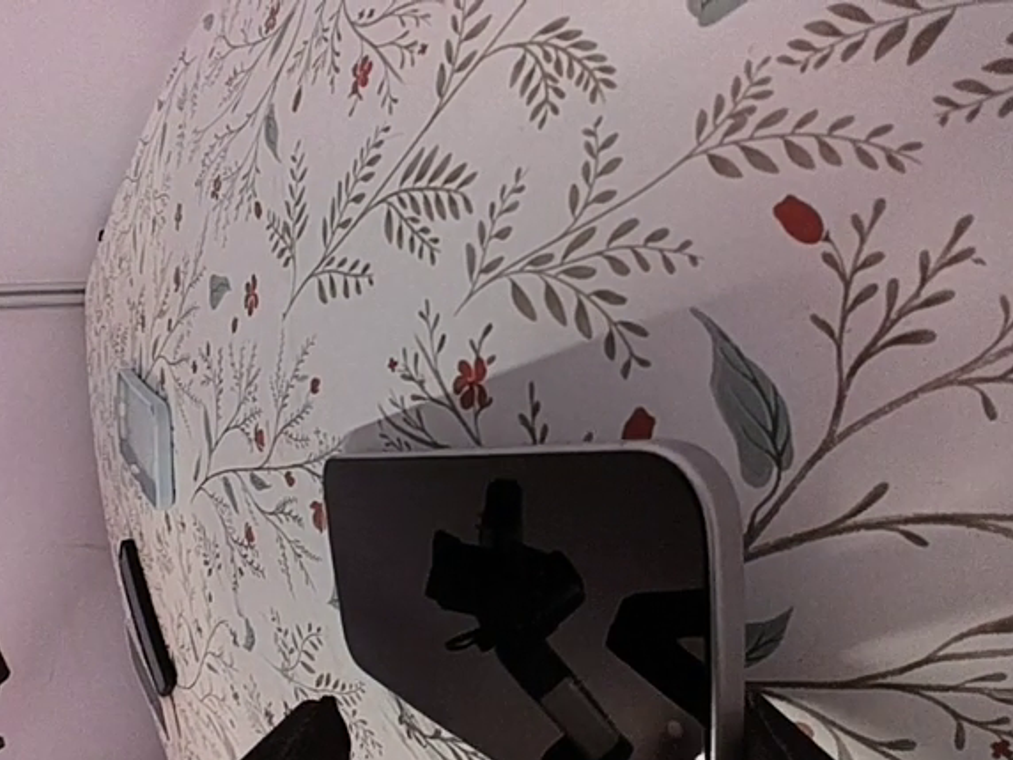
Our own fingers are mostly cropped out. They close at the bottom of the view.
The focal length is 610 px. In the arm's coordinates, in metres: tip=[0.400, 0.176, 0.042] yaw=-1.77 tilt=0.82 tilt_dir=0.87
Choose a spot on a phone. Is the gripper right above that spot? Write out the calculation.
Phone: at (542, 594)
Spot straight below the gripper: (588, 695)
Offset right in the picture ≈ -0.013 m
Offset up in the picture ≈ 0.018 m
Picture right, in the arm's axes = (cos(yaw), sin(yaw)) = (cos(-1.77), sin(-1.77)) = (-0.198, -0.980)
Picture up, in the arm's axes = (-sin(yaw), cos(yaw)) = (0.980, -0.198)
Move = offset right · picture right + offset up · picture up = -0.013 · (-0.198, -0.980) + 0.018 · (0.980, -0.198) = (0.020, 0.009) m
New position = tip + move = (0.400, 0.176) + (0.020, 0.009) = (0.420, 0.185) m
Length of the move = √(0.020² + 0.009²) = 0.022 m
Lined up (within 0.02 m)? 0.022 ≥ 0.02, so no
